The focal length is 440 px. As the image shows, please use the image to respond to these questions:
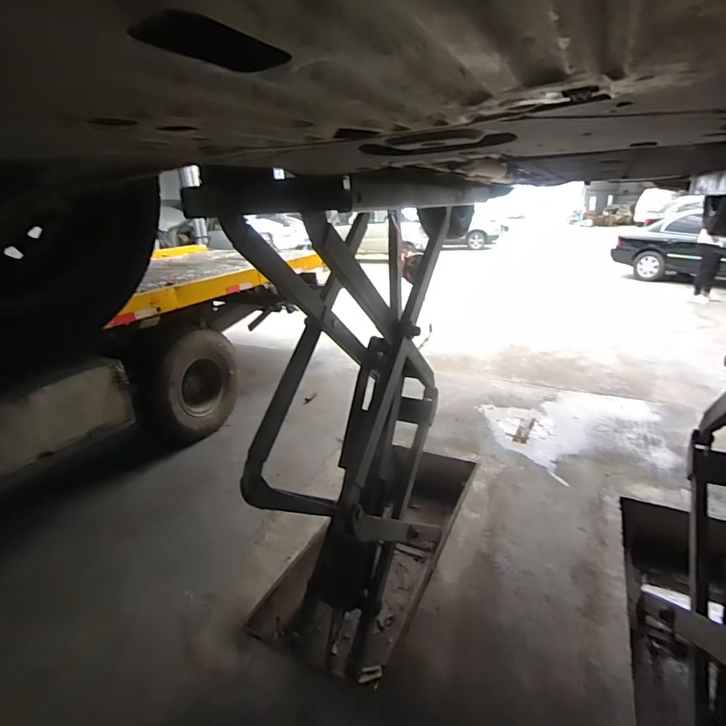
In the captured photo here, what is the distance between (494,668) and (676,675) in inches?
34.02

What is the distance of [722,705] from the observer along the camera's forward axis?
1.356 m

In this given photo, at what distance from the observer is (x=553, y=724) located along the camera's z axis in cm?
142.5

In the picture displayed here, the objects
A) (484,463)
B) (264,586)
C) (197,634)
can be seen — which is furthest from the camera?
(484,463)

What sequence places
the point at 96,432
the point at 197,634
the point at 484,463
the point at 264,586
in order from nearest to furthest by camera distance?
the point at 197,634 < the point at 264,586 < the point at 96,432 < the point at 484,463

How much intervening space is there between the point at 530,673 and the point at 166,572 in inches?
64.78

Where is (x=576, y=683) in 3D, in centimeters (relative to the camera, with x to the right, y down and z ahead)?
(75.4, 113.4, 154.6)

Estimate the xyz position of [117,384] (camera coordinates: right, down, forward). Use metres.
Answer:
(-1.375, 0.119, 2.446)

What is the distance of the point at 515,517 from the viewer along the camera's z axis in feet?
7.851

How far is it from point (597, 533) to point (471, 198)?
1766mm

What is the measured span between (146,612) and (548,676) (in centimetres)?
164.4

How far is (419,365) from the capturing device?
2135mm

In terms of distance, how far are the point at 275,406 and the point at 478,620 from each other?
1198mm

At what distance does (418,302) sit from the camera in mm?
1660

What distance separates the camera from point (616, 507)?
2.359 m

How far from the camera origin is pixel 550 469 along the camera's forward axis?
8.780 feet

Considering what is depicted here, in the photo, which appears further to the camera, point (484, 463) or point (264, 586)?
point (484, 463)

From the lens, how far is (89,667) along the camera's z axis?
1.629 meters

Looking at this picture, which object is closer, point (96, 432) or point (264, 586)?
point (264, 586)

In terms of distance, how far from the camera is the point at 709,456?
166.4 cm

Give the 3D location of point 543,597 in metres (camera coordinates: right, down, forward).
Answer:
(0.770, 0.999, 1.859)

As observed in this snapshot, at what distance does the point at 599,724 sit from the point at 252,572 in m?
1.469

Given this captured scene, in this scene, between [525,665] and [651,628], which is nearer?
[525,665]
